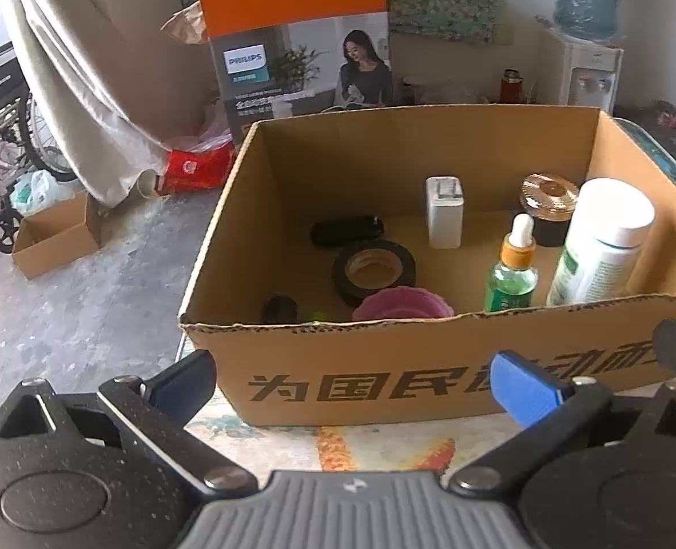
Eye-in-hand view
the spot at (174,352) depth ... 89.7 cm
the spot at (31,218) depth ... 119.4 cm
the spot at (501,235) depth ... 36.8 cm
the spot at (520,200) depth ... 38.0 cm
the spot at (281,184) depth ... 37.7 cm
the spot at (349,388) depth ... 21.9 cm
